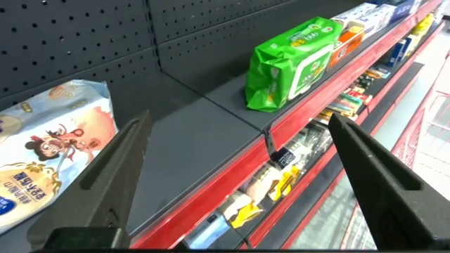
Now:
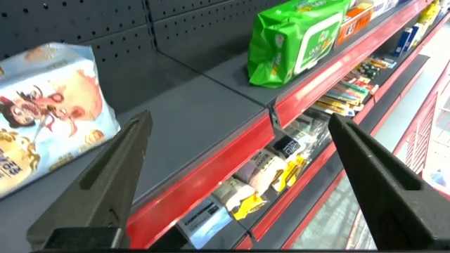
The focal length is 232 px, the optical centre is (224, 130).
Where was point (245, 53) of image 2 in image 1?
[243, 75]
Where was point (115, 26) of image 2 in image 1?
[123, 50]
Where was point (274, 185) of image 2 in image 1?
[270, 194]
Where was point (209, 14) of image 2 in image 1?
[210, 34]
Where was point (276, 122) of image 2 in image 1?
[271, 145]
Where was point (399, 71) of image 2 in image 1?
[393, 81]
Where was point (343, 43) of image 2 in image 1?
[335, 65]
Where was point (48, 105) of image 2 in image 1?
[71, 139]
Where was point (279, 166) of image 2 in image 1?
[275, 177]
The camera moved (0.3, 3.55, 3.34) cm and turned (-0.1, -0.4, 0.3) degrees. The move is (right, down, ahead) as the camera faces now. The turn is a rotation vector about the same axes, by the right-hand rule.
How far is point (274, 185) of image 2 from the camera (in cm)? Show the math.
Match in image 1: (270, 194)
Lens distortion: small
With the camera's turn undone = (270, 194) rotated by (0.1, 0.4, -0.3) degrees = (272, 193)
Parallax in y = 193 − 185 = 8 px, too small to triangulate
Depth ≈ 71.1 cm
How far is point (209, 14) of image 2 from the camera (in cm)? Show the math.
Match in image 1: (210, 34)
Lens distortion: small
With the camera's turn undone = (210, 34) rotated by (0.1, 0.4, -0.3) degrees = (211, 34)
Parallax in y = 34 − 14 = 20 px
Pixels from centre = 34 − 130 = -96 px
Depth = (focal length × move down − pixels from centre × move ahead) / parallax = (232 × 3.55 − (-96) × 3.34) / 20 = (823.6 − (-320.64)) / 20 = 1144.24 / 20 = 57.2 cm
